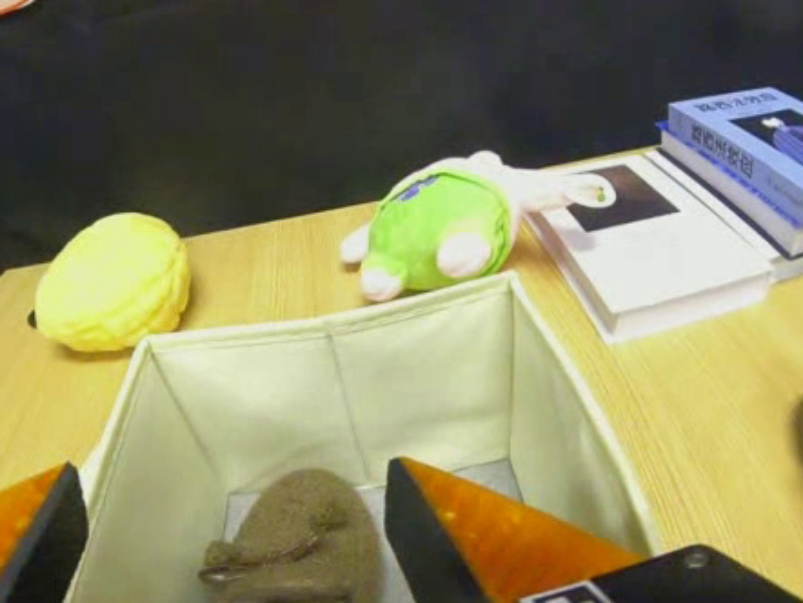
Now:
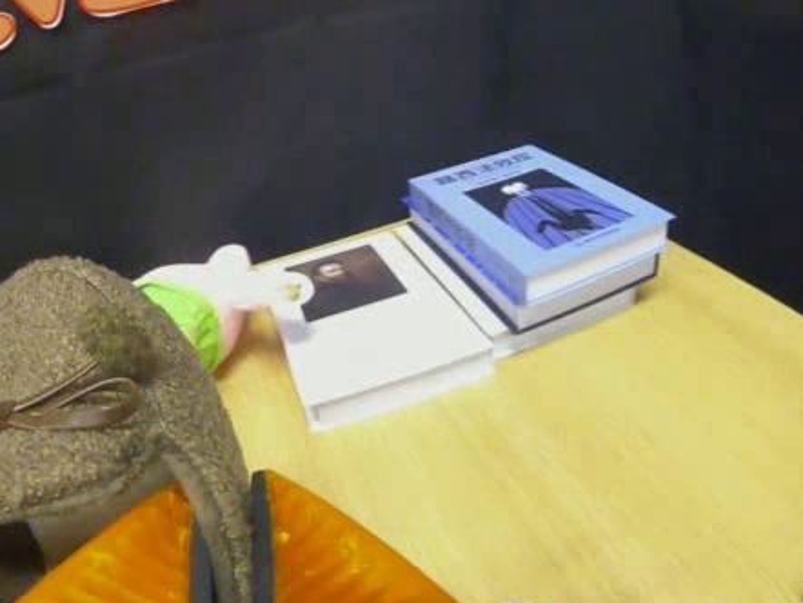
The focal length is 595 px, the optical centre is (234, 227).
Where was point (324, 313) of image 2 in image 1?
[601, 224]
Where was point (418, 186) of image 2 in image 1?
[680, 110]
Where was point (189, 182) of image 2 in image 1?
[425, 91]
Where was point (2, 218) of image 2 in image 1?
[228, 116]
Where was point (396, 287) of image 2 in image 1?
[667, 206]
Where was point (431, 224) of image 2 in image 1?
[693, 148]
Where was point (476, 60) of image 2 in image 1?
[703, 3]
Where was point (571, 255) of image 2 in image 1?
out of view
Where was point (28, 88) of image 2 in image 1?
out of view
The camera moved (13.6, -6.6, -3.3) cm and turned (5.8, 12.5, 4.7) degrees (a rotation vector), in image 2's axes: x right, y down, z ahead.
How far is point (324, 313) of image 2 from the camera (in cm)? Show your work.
Same point in image 1: (601, 224)
Lens distortion: too large to triangulate
Depth ≈ 54.8 cm
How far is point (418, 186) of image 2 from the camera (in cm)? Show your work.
Same point in image 1: (680, 110)
Lens distortion: too large to triangulate
Depth ≈ 61.4 cm
